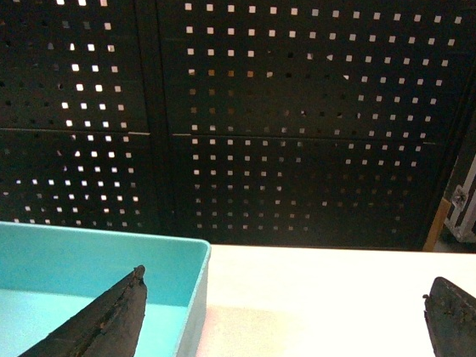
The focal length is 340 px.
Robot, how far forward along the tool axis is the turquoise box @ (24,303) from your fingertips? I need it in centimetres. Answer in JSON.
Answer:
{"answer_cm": 21.5}
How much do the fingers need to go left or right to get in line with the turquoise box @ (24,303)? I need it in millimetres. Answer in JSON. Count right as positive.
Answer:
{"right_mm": -296}
